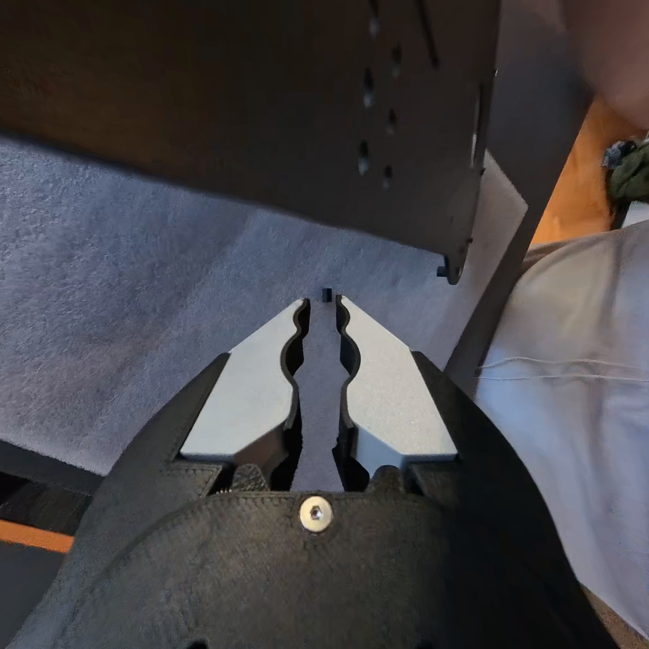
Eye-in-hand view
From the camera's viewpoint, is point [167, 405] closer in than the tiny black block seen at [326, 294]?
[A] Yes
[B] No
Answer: [A] Yes
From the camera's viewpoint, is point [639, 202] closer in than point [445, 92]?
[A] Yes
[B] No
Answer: [B] No
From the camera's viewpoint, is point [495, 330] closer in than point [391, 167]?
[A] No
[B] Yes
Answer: [A] No
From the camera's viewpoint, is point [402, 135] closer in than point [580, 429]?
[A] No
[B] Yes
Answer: [B] Yes
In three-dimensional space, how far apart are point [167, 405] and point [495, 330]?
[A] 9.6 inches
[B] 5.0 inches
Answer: [A] 9.6 inches
